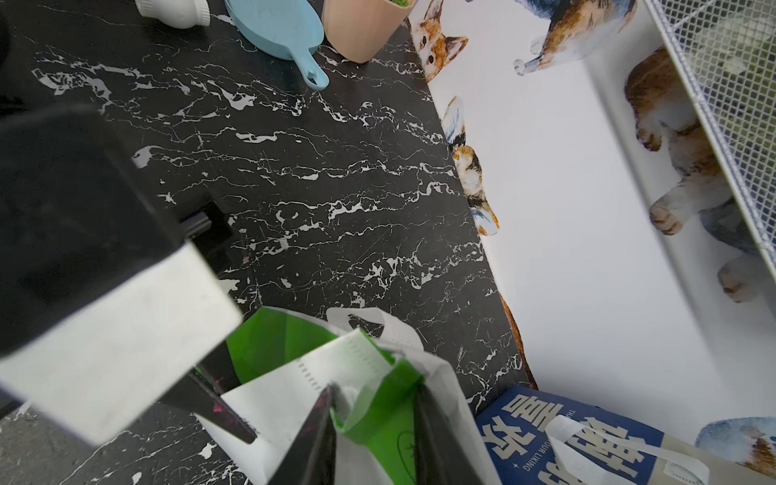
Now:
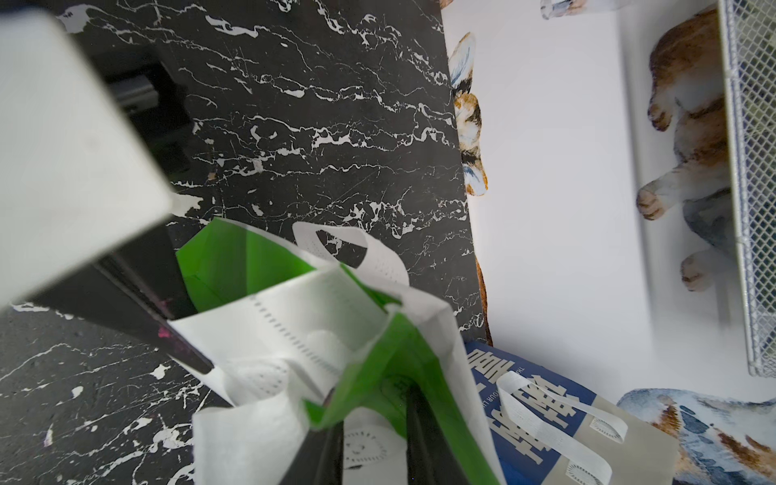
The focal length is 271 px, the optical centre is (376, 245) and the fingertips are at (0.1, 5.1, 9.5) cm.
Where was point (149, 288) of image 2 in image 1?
[207, 371]
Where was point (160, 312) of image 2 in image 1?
[214, 390]
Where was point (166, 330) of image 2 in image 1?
[219, 405]
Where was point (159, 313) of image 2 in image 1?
[213, 391]
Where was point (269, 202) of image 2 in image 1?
[296, 274]
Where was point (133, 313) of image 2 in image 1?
[195, 394]
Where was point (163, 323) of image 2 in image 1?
[216, 399]
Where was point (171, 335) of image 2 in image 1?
[223, 409]
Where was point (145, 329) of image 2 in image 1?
[204, 407]
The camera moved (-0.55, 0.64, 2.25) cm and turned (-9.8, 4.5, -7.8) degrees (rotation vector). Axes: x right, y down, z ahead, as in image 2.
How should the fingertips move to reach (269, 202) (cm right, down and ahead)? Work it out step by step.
In image 1: (296, 274)
Lens distortion: small, but non-square pixels can throw off triangulation
Estimated depth ≈ 30.3 cm
Right of the camera ≈ -12.0 cm
Down from the camera ≈ -4.5 cm
Offset = (right, down, depth) - fingertips = (-12.0, -4.5, 30.3) - (0.1, 5.1, 9.5) = (-12.1, -9.6, 20.8) cm
Between the fingers? no
